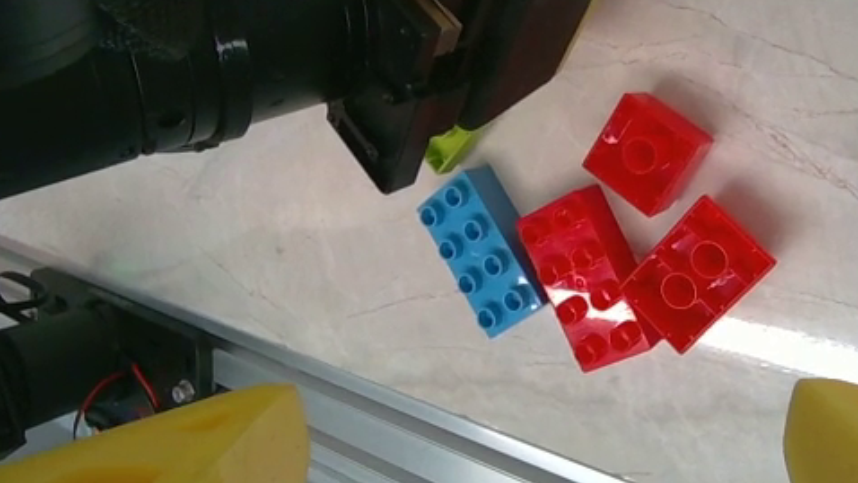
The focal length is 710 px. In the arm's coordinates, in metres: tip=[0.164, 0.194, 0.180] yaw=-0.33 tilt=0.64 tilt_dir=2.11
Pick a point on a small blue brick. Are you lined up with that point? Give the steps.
Small blue brick: pixel (471, 216)
Spot straight below the gripper: (789, 223)
Error right in the picture ≈ -0.121 m
Error up in the picture ≈ -0.002 m
Picture right, in the arm's axes = (cos(yaw), sin(yaw)) = (cos(-0.33), sin(-0.33)) = (0.946, -0.324)
Picture up, in the arm's axes = (-sin(yaw), cos(yaw)) = (0.324, 0.946)
Move = error right × picture right + error up × picture up = -0.121 × (0.946, -0.324) + (-0.002) × (0.324, 0.946) = (-0.115, 0.037) m
Target = tip + move = (0.164, 0.194) + (-0.115, 0.037) = (0.049, 0.231) m
Length of the move = √((-0.115)² + 0.037²) = 0.121 m
Lined up (within 0.02 m)? 0.121 ≥ 0.02, so no
